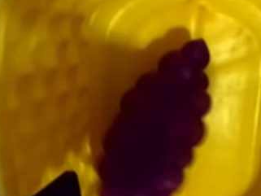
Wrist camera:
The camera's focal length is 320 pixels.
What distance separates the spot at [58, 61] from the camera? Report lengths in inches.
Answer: 6.8 inches.
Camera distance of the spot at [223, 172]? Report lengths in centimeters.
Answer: 23.1 centimeters.
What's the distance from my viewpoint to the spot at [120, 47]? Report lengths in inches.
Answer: 8.6 inches.
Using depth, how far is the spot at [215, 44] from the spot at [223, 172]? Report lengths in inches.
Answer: 3.9 inches.
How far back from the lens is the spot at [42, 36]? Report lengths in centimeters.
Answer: 14.9 centimeters.
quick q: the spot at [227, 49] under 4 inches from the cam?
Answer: No.
